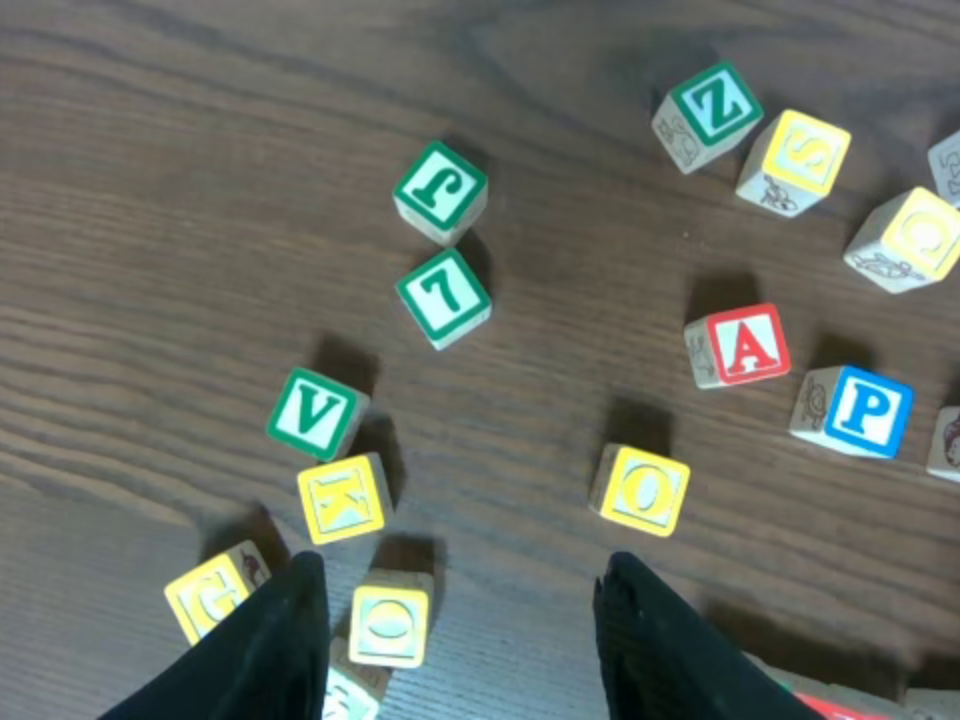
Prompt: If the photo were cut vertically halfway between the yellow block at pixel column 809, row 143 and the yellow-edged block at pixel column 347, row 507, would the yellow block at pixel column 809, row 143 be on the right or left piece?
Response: right

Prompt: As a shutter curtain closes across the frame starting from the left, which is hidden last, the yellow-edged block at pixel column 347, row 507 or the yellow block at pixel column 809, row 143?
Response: the yellow block

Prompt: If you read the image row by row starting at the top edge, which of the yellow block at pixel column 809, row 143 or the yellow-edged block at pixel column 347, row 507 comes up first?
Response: the yellow block

